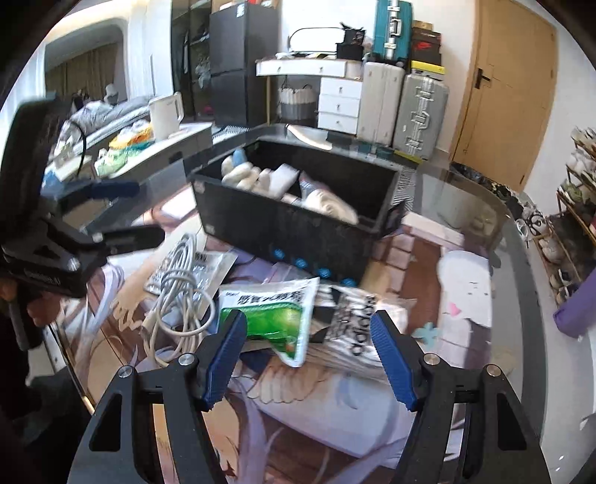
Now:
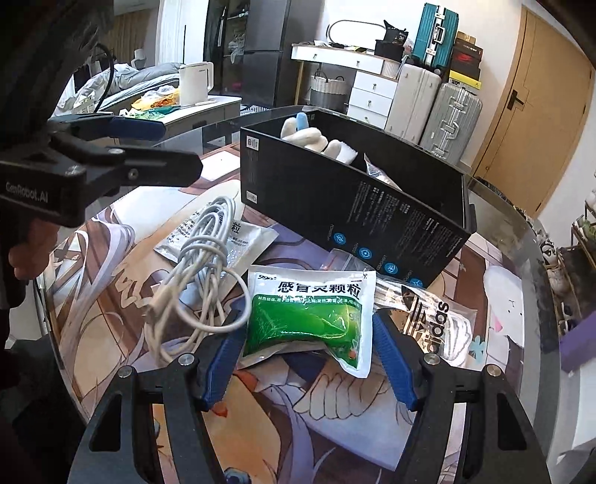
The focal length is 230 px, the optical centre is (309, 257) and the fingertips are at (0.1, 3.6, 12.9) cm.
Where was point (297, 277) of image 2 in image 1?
[253, 291]
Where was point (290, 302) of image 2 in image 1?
[246, 311]
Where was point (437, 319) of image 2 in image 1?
[365, 311]
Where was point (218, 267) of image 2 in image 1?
[190, 291]
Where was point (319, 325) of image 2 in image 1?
[265, 327]
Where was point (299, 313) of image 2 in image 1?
[252, 319]
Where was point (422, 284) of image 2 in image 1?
[354, 282]
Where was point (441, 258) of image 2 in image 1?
[360, 258]
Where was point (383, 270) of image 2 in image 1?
[318, 275]
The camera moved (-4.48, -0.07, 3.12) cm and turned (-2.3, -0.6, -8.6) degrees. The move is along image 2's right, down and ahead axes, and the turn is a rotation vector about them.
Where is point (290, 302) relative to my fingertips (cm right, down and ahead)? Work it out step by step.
Same point in image 1: (246, 311)
Lens distortion: too large to triangulate
Depth ≈ 11.9 cm
Right of the camera = (x − centre x) × depth / focal length = (290 − 309) × 11.9 / 230 = -1.0 cm
Down from the camera = (y − centre y) × depth / focal length = (302 − 257) × 11.9 / 230 = 2.3 cm
From the fingertips = (right, down, depth) − fingertips = (-1.0, 2.3, 11.9) − (0.1, 3.6, 12.9) = (-1.1, -1.3, -1.0) cm
Between the fingers? maybe
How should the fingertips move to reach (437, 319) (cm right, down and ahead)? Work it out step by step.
Same point in image 1: (365, 311)
Lens distortion: too large to triangulate
Depth ≈ 12.3 cm
Right of the camera ≈ 8.0 cm
Down from the camera ≈ 3.9 cm
From the fingertips = (right, down, depth) − fingertips = (8.0, 3.9, 12.3) − (0.1, 3.6, 12.9) = (7.9, 0.3, -0.6) cm
Between the fingers? no
